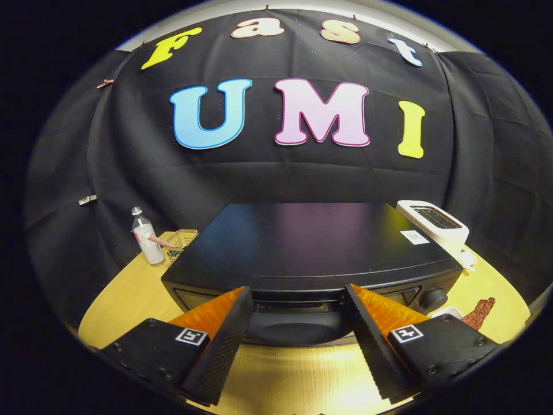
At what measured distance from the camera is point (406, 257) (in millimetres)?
159

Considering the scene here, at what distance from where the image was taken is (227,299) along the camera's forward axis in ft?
0.381

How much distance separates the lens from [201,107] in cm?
58.8

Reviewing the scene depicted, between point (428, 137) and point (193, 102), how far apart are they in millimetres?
1060

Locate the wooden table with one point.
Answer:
[290,380]

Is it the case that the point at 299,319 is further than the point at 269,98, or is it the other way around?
the point at 269,98

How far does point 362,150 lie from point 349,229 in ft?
1.882

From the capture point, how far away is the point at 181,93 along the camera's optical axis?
1.818 feet

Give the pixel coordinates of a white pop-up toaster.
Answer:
(434,225)

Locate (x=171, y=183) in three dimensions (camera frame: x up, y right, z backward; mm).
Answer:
(113, -413, -657)

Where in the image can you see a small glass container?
[183,238]

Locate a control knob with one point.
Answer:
(432, 298)

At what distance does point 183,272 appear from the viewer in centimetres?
15.9

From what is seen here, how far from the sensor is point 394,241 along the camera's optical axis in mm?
191

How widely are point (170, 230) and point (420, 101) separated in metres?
1.362

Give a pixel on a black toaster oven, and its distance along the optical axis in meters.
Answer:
(301, 242), 0.206 meters

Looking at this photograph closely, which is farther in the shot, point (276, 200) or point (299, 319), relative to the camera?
point (276, 200)

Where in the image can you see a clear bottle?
[143, 236]

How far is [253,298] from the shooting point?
0.458 ft

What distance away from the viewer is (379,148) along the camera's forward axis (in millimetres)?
657

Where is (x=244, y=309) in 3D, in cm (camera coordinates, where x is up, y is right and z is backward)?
(-8.1, -2.4, -11.3)

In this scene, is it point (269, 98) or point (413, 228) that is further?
point (269, 98)

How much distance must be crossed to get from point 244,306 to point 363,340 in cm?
8.3
